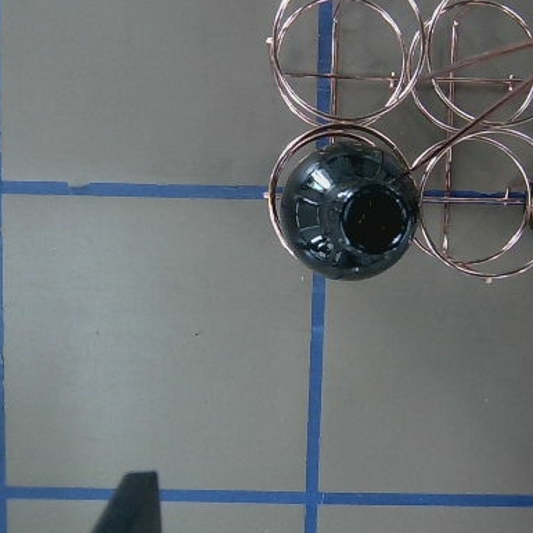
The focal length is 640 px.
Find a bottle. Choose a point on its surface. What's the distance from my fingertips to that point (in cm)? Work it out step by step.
Where the fingertips would meet: pixel (352, 481), depth ~ 16.0 cm
Bottle: pixel (348, 209), depth ~ 22.7 cm
Ahead = object depth - fingertip depth = 22.7 - 16.0 = 6.7 cm
Right of the fingertips ~ 0.3 cm
Down from the fingertips ~ -7.1 cm
Distance = sqrt(ahead**2 + right**2 + down**2) = sqrt(6.7**2 + 0.3**2 + (-7.1)**2) = 9.8 cm
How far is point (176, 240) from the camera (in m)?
0.482
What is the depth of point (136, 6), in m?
0.464
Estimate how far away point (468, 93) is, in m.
0.475
